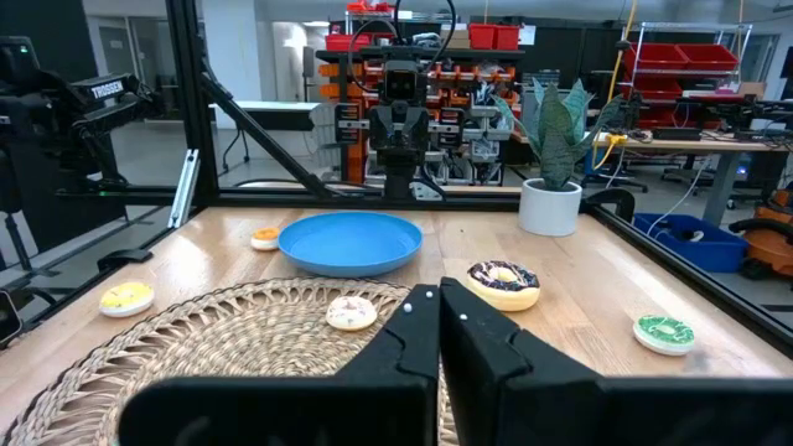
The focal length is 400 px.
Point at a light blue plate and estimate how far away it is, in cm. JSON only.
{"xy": [342, 243], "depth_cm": 59.0}
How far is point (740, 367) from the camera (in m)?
0.358
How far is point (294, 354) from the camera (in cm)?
34.6
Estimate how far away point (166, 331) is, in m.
0.373
